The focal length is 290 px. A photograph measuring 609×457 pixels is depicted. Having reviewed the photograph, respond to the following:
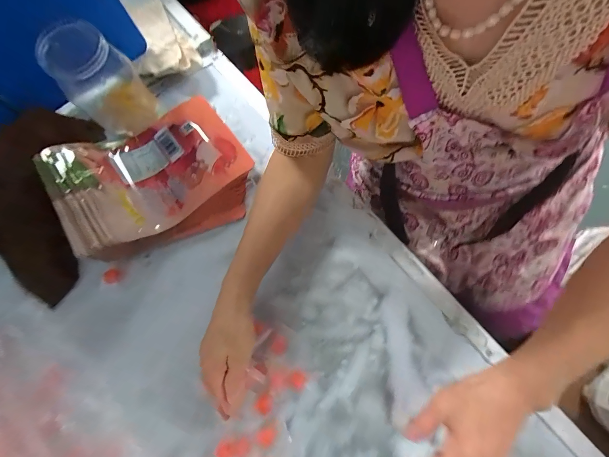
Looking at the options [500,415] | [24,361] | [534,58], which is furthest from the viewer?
[24,361]

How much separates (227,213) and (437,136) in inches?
11.76

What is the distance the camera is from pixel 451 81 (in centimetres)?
22.5

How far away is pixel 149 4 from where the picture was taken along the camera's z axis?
554 millimetres

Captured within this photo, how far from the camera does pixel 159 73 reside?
478mm

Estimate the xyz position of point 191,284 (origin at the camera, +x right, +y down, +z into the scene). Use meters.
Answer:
(-0.164, 0.081, 0.415)

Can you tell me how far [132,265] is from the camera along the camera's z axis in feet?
1.357

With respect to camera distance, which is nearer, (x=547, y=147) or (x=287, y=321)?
(x=547, y=147)

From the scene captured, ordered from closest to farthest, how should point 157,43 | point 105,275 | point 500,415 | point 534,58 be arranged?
point 534,58
point 500,415
point 105,275
point 157,43

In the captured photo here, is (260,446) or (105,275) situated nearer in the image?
(260,446)

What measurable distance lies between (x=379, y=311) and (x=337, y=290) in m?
0.064

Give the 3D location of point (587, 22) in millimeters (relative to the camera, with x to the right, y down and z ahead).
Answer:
(157, -114, 159)

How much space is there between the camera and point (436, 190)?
1.386ft

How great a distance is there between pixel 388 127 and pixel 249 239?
0.199 metres

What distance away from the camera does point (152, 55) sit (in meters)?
0.478

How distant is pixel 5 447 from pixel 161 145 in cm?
39.8

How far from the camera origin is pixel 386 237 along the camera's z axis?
1.404ft

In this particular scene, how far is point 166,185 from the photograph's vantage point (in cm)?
42.1

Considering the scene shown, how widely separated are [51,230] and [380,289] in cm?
48.0

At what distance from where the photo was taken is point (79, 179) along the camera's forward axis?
0.355m

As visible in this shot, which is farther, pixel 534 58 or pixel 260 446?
pixel 260 446

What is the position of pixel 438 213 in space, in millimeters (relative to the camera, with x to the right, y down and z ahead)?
(223, -24, 478)
